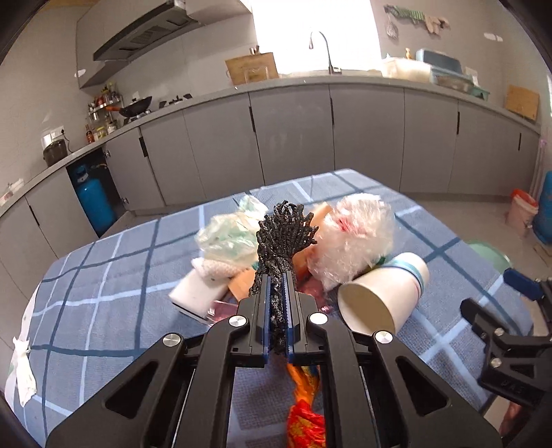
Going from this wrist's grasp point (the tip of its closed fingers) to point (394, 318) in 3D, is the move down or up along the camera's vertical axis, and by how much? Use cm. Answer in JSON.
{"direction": "down", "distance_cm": 3.5}

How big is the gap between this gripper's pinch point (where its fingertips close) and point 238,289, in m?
0.08

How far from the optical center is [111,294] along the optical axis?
261 millimetres

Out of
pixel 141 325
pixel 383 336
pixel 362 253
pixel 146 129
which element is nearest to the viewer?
pixel 383 336

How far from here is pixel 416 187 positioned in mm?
1128

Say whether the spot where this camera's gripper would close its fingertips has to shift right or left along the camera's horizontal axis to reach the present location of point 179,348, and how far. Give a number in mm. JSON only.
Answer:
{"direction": "left", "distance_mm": 31}

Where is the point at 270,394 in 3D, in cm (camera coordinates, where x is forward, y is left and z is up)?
(14.3, 0.3, -14.6)

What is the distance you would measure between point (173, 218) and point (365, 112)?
1050mm

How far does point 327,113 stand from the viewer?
98.7cm

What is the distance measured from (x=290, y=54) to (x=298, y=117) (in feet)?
2.40

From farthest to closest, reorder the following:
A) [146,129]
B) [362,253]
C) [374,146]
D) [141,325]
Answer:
[146,129] → [374,146] → [141,325] → [362,253]

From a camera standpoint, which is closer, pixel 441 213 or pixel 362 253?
pixel 362 253

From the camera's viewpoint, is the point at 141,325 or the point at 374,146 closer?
the point at 141,325

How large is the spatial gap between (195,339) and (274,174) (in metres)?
1.23

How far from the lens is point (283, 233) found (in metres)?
0.17

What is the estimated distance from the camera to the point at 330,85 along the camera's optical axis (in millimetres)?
890

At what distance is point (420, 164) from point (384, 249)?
1233 millimetres

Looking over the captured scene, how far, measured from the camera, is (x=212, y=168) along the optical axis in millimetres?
1276

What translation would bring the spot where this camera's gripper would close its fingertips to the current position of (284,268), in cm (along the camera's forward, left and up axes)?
(1.6, -0.8, 0.5)

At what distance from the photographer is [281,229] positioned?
6.59 inches

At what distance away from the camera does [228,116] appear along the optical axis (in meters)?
1.07

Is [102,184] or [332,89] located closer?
[332,89]

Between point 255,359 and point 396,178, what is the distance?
4.409 ft

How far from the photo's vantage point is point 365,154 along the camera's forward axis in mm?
1083

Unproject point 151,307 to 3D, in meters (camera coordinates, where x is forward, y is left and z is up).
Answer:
(0.239, 0.163, -0.109)

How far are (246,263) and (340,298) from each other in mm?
103

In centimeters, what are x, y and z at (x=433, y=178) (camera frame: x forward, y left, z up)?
(106.1, -102.4, 30.9)
